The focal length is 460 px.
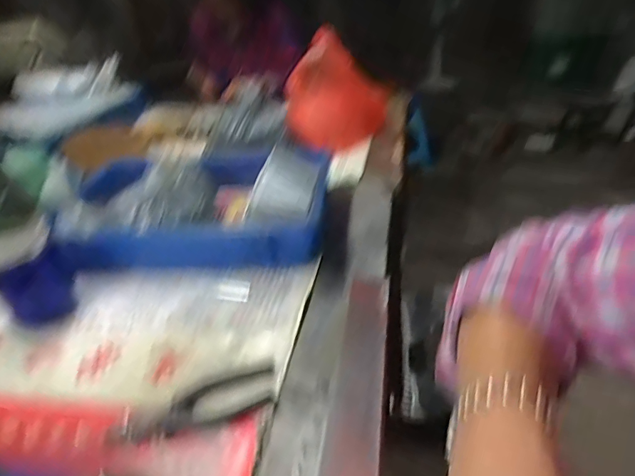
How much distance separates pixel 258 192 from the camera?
67.2 cm

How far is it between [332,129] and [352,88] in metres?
0.206

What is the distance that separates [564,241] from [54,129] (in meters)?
1.214

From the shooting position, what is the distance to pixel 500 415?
21.1 centimetres

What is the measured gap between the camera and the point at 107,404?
1.534 ft

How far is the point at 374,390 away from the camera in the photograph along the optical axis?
0.449m

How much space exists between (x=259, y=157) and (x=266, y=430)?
0.550 m

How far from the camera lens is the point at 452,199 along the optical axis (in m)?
1.965

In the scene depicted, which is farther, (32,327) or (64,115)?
(64,115)

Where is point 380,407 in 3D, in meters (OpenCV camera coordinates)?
(0.060, 0.160, 0.435)

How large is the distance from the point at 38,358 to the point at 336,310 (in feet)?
1.161

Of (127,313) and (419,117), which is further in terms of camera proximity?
(419,117)

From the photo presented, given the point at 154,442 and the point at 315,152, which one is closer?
the point at 154,442

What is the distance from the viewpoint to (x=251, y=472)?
39.4cm

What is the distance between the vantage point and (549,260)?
305 millimetres

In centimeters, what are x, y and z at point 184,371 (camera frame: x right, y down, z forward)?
(-14.7, 14.8, 51.0)

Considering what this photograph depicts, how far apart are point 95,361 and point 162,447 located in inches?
6.56

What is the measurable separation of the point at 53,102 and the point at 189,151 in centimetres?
39.5

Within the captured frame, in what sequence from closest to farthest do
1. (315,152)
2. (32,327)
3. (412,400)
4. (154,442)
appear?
(154,442) → (32,327) → (315,152) → (412,400)

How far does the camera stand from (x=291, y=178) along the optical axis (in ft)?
2.369

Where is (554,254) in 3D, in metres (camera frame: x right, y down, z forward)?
(0.157, 0.011, 0.305)

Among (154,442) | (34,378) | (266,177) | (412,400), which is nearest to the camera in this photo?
(154,442)

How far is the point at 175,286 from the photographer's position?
626 millimetres
